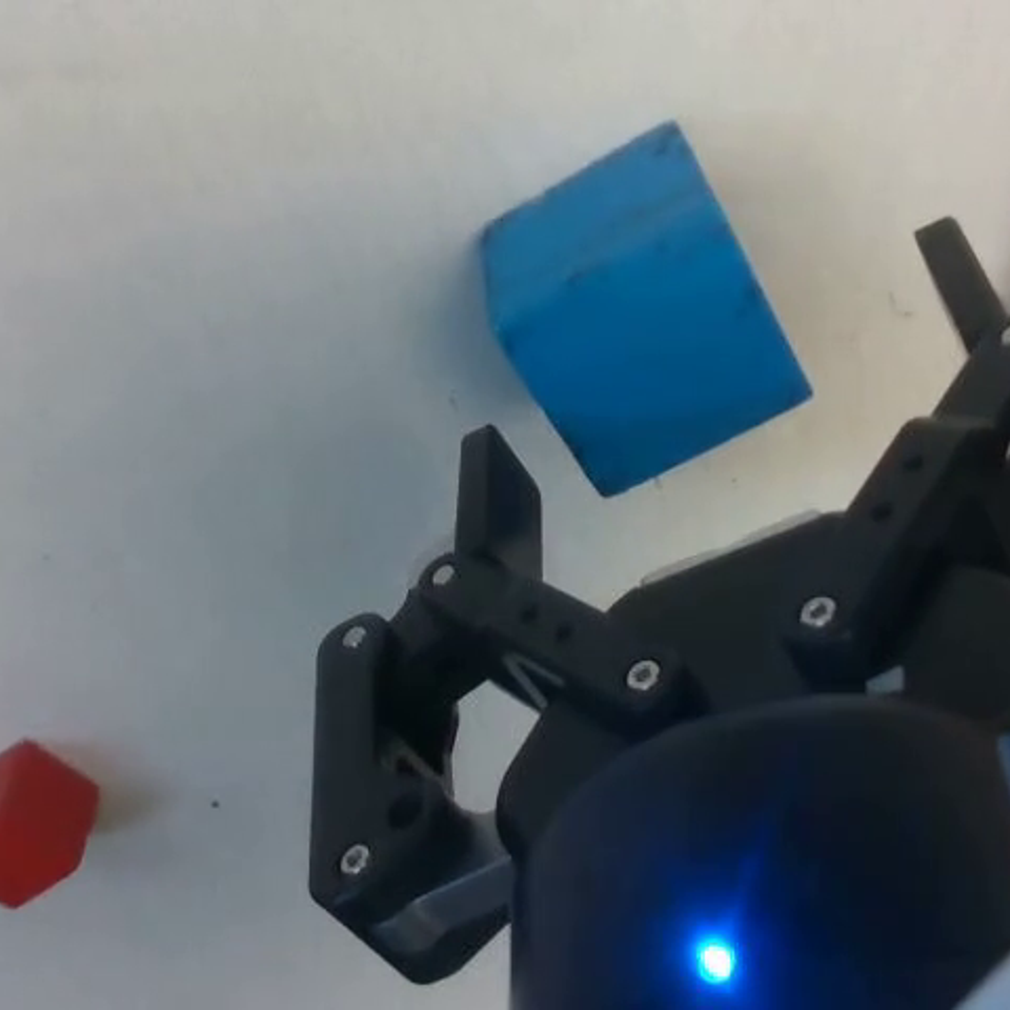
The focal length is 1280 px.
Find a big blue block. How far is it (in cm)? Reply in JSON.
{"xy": [634, 320], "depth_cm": 24.5}
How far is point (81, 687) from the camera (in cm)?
35.8
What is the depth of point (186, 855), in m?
0.400
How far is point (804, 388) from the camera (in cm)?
25.6
